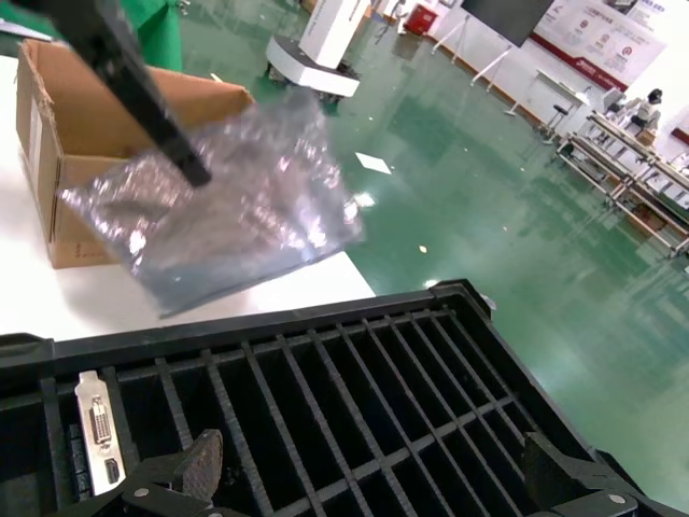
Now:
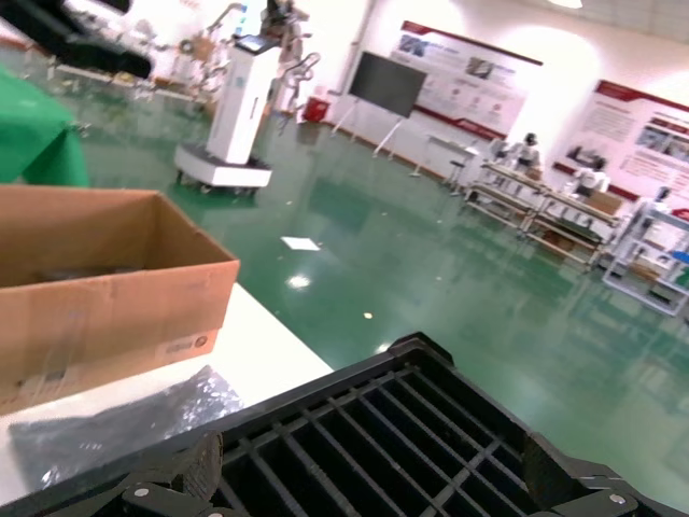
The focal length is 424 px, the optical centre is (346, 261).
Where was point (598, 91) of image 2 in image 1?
out of view
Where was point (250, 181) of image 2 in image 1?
[336, 88]
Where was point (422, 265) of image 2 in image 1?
[491, 211]
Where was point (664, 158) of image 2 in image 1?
out of view
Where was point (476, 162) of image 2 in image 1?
[582, 111]
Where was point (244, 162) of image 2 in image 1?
[334, 66]
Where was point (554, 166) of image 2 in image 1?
[674, 133]
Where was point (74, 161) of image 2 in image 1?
[172, 38]
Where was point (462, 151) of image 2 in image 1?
[570, 96]
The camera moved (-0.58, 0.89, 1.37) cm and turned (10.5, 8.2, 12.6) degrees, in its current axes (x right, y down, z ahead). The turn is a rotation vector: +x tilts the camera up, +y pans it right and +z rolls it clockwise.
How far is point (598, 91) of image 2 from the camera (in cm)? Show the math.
Same point in image 1: out of view, so can't triangulate
Estimated depth ≈ 571.1 cm
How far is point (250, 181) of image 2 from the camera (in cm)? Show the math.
Same point in image 1: (336, 88)
Lens distortion: small
Corrected for the turn = (336, 88) rotated by (-10.5, -8.2, -12.6) degrees = (249, 183)
Parallax in y = 183 - 181 = 2 px, too small to triangulate
Estimated depth ≈ 342.7 cm
